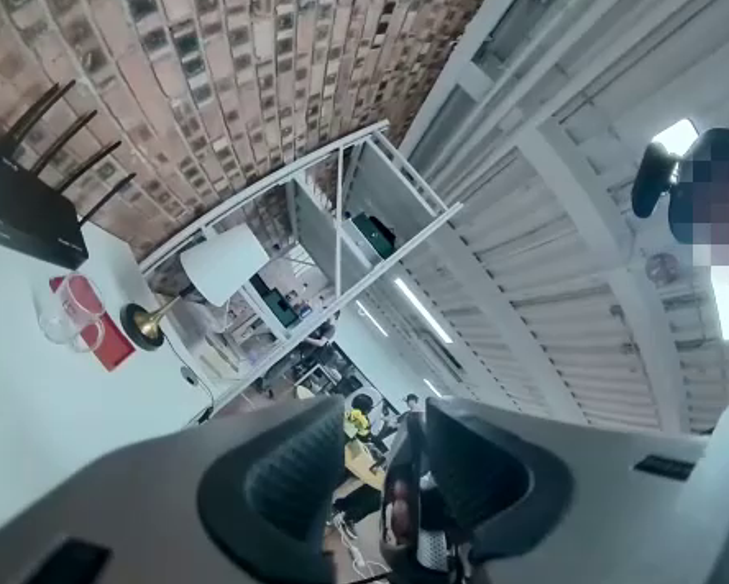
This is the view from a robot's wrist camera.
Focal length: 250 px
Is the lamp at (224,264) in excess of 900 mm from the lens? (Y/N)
N.

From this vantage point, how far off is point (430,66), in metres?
Somewhere near 0.968 m.

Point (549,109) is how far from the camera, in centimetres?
Around 93.3 cm.

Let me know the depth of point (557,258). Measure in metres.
Roughly 1.993 m from the viewpoint.

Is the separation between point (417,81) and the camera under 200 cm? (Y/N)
Y.

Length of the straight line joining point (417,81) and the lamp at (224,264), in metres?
The distance is about 1.324 m.

